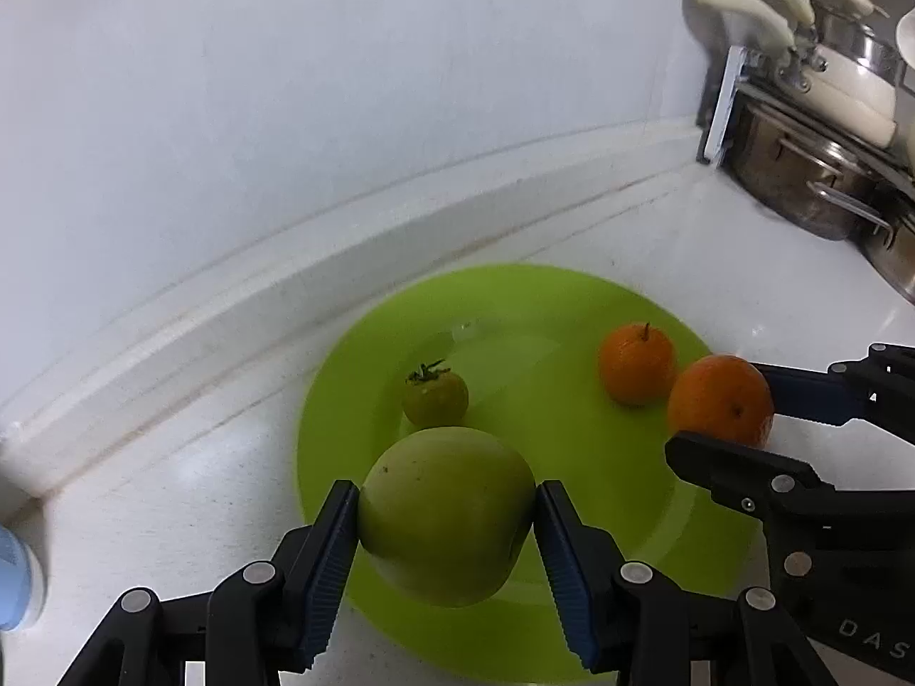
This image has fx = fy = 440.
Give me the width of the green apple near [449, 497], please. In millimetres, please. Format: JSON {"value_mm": 43}
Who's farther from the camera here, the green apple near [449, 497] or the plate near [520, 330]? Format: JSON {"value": "plate"}
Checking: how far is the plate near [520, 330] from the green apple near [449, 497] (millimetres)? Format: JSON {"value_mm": 163}
